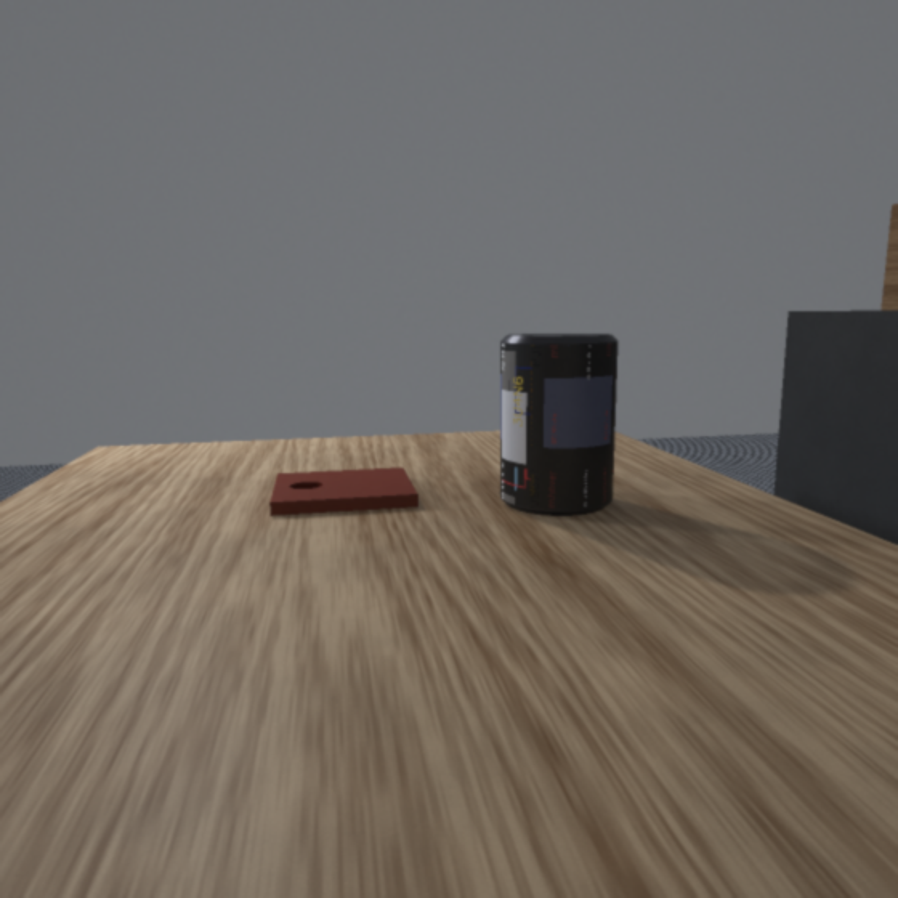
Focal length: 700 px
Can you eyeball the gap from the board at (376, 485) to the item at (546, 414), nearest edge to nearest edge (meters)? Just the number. 0.054
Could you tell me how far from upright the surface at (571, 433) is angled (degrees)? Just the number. 0
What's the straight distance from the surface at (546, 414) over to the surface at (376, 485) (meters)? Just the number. 0.133
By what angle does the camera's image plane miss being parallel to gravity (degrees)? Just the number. 11
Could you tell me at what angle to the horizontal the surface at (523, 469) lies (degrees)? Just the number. 90
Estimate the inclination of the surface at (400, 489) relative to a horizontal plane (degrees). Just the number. 2
